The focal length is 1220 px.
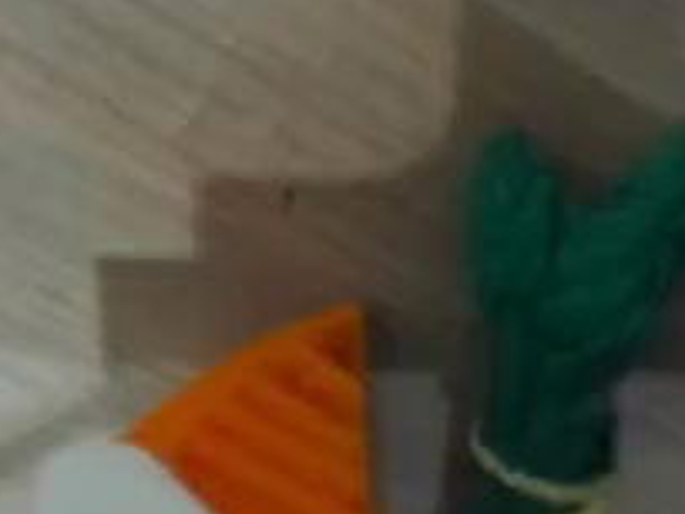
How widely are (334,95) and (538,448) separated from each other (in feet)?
0.198

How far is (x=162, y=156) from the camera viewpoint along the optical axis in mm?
179

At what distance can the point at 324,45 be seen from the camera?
0.563ft

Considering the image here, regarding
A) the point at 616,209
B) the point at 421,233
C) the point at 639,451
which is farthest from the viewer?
the point at 639,451

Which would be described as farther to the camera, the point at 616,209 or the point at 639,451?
the point at 639,451

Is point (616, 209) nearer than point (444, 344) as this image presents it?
Yes

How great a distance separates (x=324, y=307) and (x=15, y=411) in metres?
0.055

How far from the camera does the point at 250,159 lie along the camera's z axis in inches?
7.07

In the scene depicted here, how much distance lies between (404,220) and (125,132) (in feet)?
0.142

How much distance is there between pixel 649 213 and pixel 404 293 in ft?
0.142

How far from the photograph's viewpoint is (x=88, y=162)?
7.05 inches

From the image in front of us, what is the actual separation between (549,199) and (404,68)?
0.092 ft

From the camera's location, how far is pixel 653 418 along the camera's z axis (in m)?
0.206

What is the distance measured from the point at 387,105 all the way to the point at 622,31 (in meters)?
0.034

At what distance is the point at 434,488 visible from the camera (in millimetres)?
212

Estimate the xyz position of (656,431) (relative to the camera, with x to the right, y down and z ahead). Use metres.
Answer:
(0.053, 0.030, 0.208)

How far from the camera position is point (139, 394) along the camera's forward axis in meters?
0.200

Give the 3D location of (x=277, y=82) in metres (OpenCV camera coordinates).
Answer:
(-0.009, -0.025, 0.174)

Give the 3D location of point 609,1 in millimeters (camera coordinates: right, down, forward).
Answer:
(36, -35, 170)

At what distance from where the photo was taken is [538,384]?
0.175m

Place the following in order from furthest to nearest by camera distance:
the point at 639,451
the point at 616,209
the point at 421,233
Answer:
the point at 639,451 → the point at 421,233 → the point at 616,209

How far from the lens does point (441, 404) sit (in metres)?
0.203

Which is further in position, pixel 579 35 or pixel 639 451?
pixel 639 451
